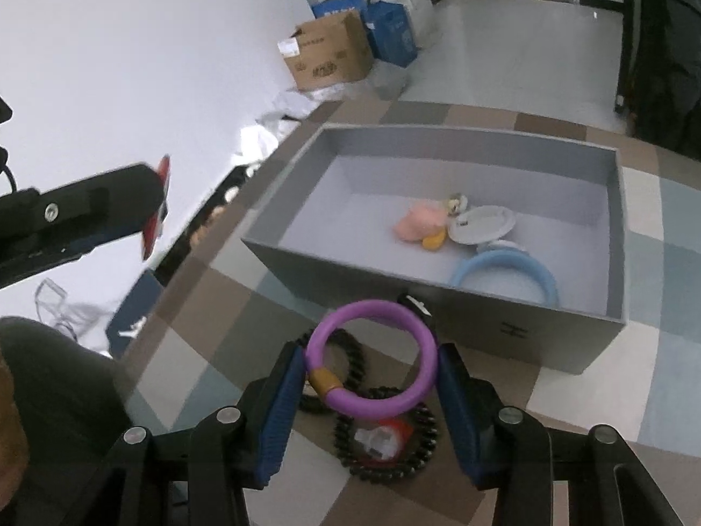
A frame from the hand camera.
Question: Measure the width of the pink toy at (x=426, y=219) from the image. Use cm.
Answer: I'd put it at 2.0 centimetres.

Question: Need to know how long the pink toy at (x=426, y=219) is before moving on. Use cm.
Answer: About 2.9 centimetres, I think.

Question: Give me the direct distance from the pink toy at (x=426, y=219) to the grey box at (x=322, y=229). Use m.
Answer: 0.074 metres or so.

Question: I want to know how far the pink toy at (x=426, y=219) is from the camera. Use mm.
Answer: Estimated at 190 millimetres.

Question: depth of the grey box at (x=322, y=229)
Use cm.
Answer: 22.4 centimetres, roughly.

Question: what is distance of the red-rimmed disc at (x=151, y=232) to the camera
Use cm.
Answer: I'd say 9.4 centimetres.

